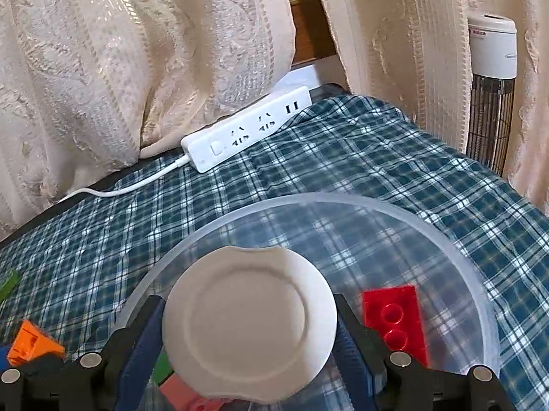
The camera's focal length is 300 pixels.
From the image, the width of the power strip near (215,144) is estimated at 5cm.
